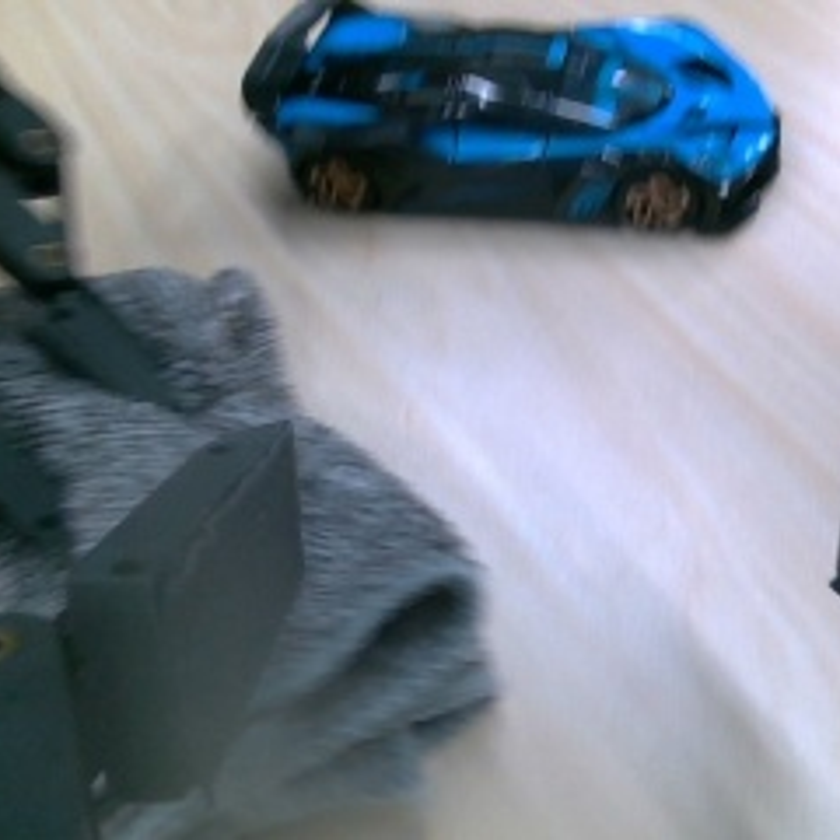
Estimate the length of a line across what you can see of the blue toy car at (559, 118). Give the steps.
True span ≈ 14.6 cm
Edge pixels: (245, 101), (777, 131)
Span in pixels = √((777 − 245)² + (131 − 101)²) = 533 px
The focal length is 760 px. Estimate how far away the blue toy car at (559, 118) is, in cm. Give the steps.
Distance from the camera = focal length × true span ÷ span in pixels = 760 × 14.6 ÷ 533 = 20.8 cm
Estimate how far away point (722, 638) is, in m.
0.15
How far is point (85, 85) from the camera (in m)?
0.28
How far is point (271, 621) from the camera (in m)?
0.08
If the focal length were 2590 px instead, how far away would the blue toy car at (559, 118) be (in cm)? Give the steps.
Distance from the camera = focal length × true span ÷ span in pixels = 2590 × 14.6 ÷ 533 = 70.9 cm
